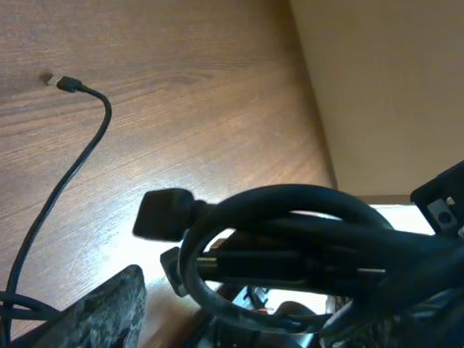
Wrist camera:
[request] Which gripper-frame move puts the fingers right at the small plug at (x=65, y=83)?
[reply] left: 19.4 cm, up: 0.8 cm and forward: 27.6 cm
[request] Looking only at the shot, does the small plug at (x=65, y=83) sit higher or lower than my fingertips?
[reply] higher
